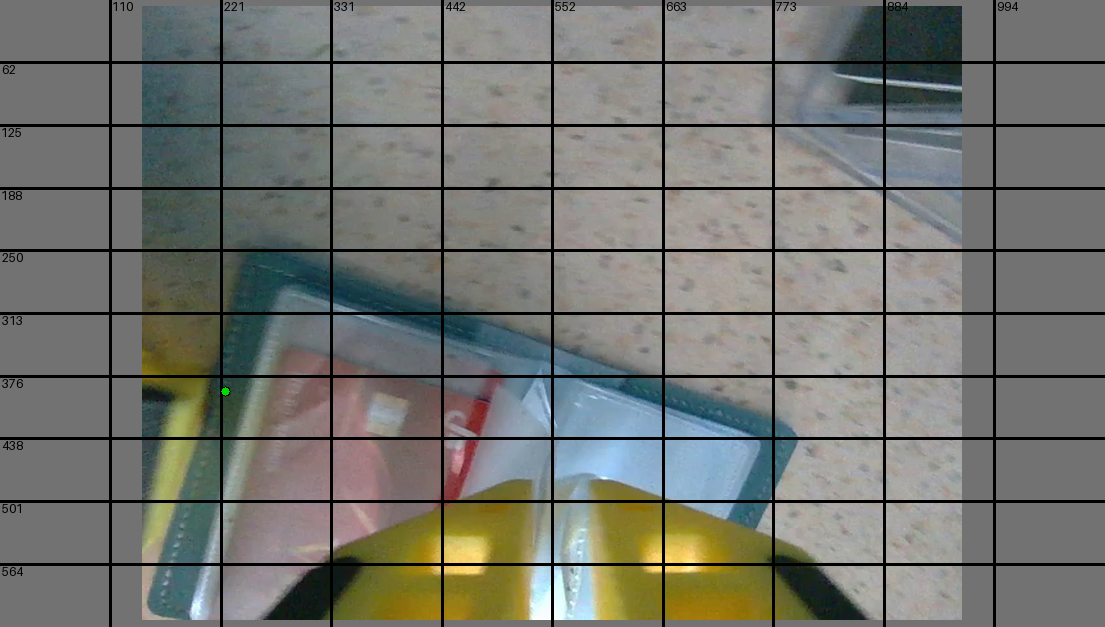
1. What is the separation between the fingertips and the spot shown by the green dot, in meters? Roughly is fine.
0.09 m
